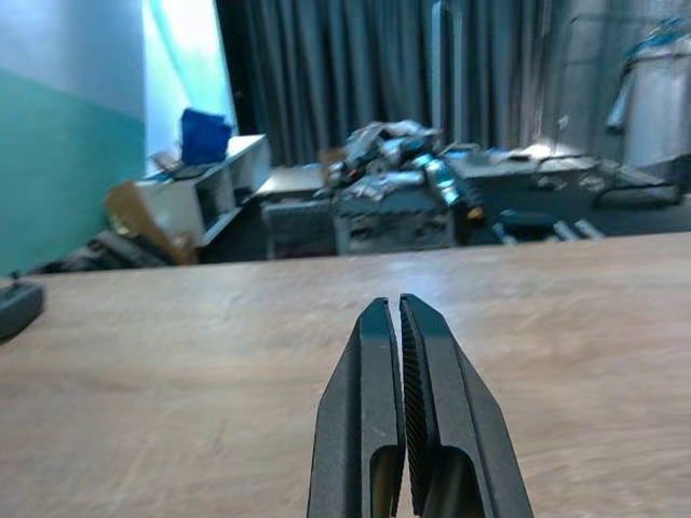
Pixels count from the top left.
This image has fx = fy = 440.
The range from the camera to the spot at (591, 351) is 34 centimetres.
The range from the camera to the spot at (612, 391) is 30 centimetres.
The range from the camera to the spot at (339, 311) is 42 centimetres.
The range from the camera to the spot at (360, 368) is 8 centimetres.
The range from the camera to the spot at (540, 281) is 44 centimetres.
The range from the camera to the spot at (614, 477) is 24 centimetres.
